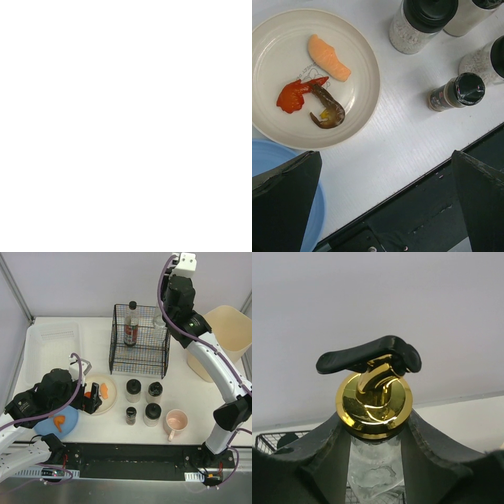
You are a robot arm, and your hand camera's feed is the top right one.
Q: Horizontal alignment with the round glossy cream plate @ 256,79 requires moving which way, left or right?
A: left
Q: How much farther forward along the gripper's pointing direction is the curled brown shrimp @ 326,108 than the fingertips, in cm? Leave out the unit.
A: 15.5
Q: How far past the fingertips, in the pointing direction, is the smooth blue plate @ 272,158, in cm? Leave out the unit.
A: 9.3
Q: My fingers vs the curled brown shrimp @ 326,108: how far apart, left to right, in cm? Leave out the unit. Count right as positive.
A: -8.8
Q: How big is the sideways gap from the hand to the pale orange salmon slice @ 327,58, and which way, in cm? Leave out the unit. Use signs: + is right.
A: -8.6
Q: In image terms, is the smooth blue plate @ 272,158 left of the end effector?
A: yes
